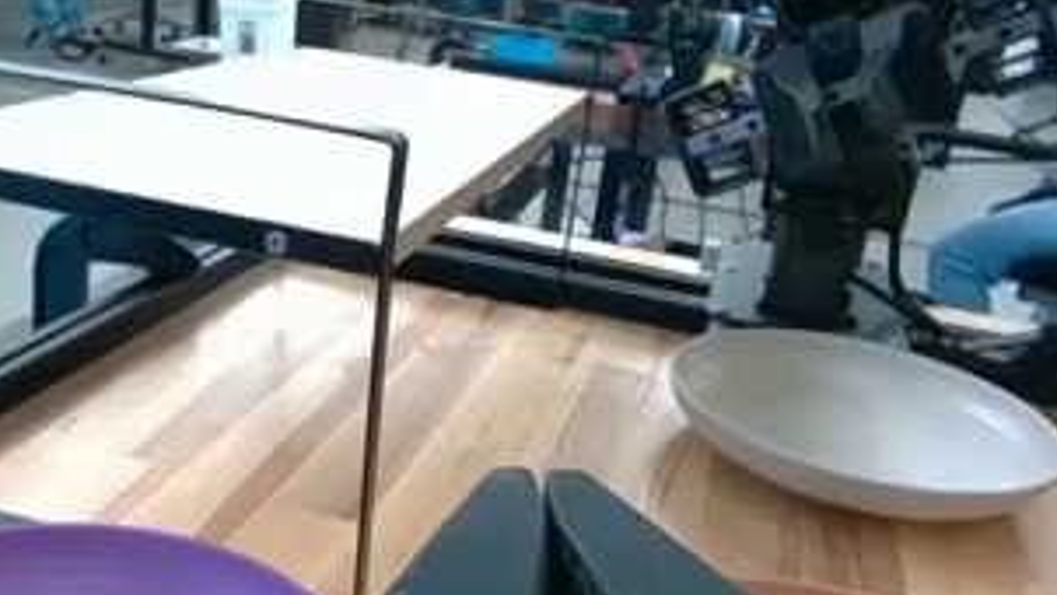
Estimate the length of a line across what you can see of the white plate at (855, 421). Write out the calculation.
Physical size ≈ 19.1 cm
Opposite edges: (674, 374), (1055, 478)
Size in pixels = √((1055 - 674)² + (478 - 374)²) = 395 px
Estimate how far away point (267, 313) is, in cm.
69.2
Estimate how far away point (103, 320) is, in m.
0.611
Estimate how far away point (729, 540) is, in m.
0.498
